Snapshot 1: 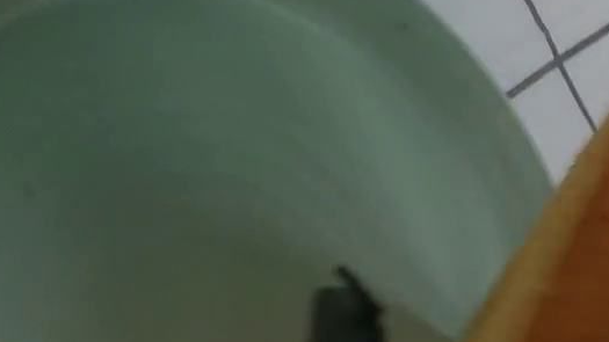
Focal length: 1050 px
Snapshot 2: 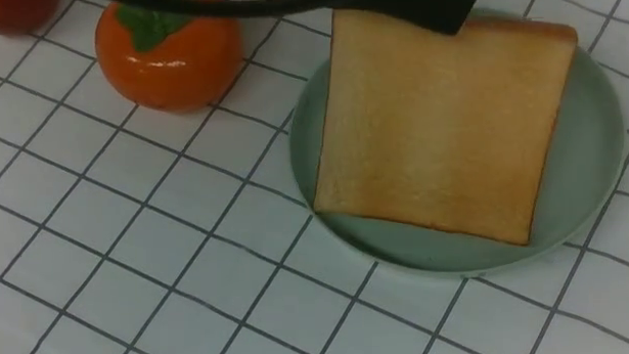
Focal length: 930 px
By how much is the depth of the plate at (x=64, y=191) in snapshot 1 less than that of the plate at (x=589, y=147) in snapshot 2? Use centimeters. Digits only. 31.0
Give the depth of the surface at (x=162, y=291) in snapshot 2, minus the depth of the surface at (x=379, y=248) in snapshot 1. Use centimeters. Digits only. 26.0
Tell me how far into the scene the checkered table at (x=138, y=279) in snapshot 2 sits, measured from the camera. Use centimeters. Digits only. 52.5
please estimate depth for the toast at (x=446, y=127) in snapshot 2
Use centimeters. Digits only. 49.6
